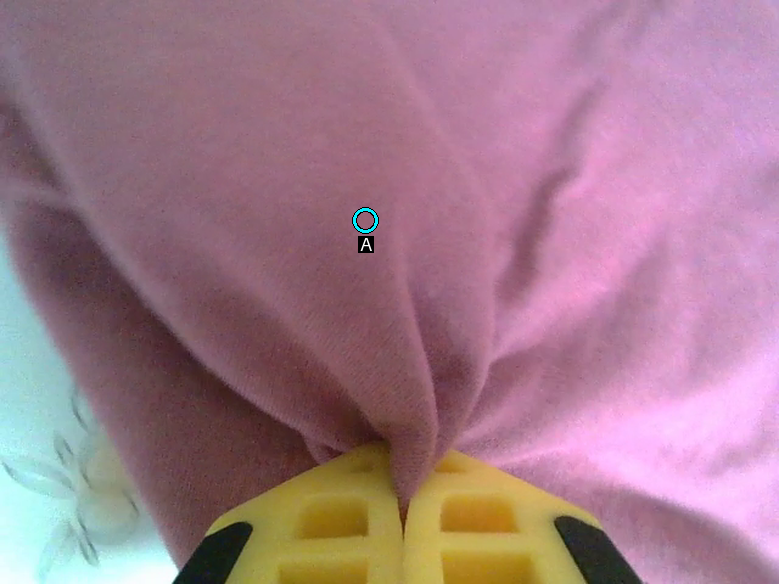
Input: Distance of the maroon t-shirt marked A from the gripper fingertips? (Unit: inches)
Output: Approx. 2.0 in
